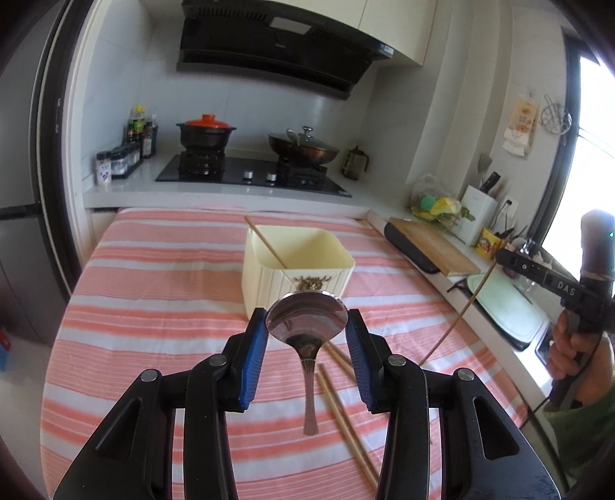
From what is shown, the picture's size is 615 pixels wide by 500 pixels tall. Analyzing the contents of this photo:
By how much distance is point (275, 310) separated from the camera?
4.49 inches

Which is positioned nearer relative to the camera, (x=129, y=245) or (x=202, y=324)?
(x=202, y=324)

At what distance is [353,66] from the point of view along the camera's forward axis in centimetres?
86.9

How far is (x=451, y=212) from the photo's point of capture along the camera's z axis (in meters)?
0.851

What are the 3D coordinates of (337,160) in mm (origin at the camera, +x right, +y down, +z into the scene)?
(189, -560, 1324)

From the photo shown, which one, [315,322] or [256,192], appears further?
[256,192]

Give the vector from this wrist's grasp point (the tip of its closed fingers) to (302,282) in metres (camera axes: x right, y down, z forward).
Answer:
(-0.004, 0.005, 0.210)

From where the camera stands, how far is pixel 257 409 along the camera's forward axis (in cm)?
25.5

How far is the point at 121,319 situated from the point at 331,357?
35.3cm

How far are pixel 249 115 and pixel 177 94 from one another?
0.399 metres

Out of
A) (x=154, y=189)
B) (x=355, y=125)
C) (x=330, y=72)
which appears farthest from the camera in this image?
(x=355, y=125)

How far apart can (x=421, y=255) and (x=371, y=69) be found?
1153mm

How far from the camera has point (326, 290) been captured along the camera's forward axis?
1.208 ft

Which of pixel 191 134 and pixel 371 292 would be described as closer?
pixel 371 292

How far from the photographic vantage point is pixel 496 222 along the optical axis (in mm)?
829

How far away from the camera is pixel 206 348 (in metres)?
0.312

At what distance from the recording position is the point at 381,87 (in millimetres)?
1049

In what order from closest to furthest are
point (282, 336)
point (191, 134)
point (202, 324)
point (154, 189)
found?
point (282, 336)
point (202, 324)
point (154, 189)
point (191, 134)

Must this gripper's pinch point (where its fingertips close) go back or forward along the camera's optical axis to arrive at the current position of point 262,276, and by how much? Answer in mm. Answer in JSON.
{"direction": "forward", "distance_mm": 190}

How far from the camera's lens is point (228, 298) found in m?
0.406

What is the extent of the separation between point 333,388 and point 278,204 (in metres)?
0.581

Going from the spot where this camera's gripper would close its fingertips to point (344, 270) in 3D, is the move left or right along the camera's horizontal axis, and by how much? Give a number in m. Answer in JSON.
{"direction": "right", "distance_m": 0.060}

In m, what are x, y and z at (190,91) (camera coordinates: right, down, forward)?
(-0.553, -0.788, 0.849)

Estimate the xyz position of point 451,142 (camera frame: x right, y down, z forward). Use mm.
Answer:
(702, -538, 891)

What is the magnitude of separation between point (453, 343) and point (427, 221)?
66.0 cm

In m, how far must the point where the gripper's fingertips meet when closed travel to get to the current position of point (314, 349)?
0.028

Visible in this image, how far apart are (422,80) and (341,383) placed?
3.996 feet
